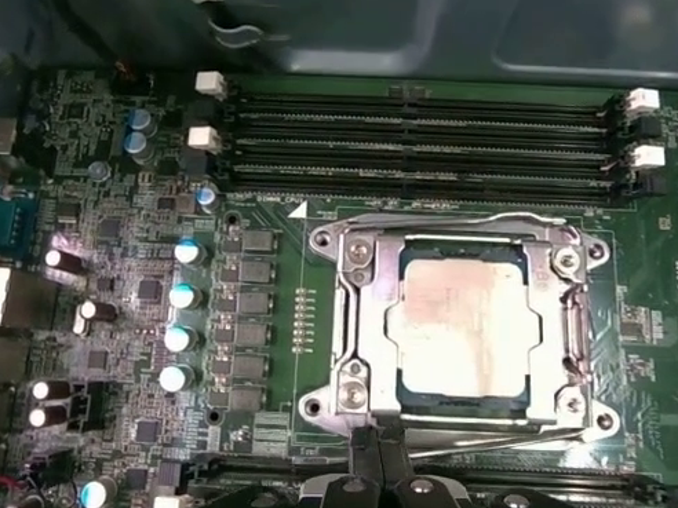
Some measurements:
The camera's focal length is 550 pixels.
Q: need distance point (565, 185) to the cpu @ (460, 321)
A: Approximately 6.3 centimetres.
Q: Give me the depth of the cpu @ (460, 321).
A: Somewhere near 17.7 centimetres.
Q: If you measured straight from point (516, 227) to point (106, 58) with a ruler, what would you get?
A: Straight line: 15.2 centimetres.
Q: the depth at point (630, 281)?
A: Roughly 18.7 centimetres from the viewpoint.
